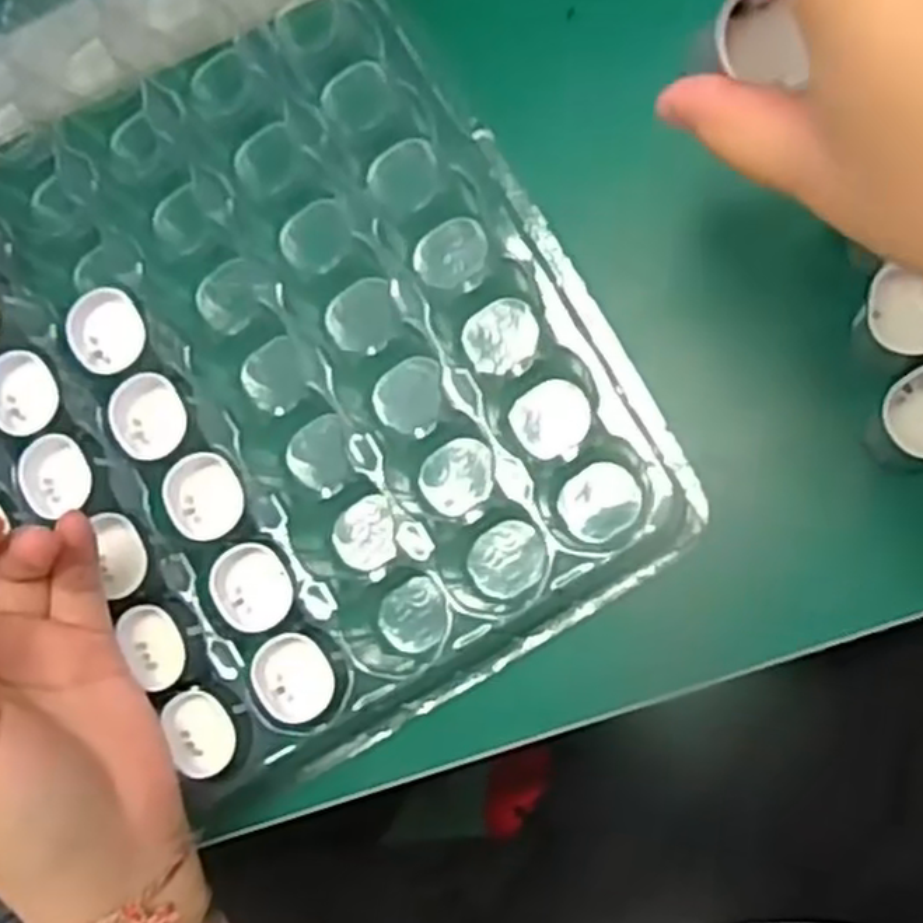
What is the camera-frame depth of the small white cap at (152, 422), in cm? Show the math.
Opposite edges: (147, 372), (147, 461)
Physical size across the view ≈ 3.3 cm
Size in the image = 461 - 372 = 89 px
Focal length ≈ 1020 px
Depth = focal length * physical size / size in the image = 1020 * 3.3 / 89 = 37.8 cm
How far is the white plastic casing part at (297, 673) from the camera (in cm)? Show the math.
Opposite edges: (292, 632), (292, 726)
Physical size across the view ≈ 3.3 cm
Size in the image = 726 - 632 = 94 px
Depth = focal length * physical size / size in the image = 1020 * 3.3 / 94 = 35.8 cm
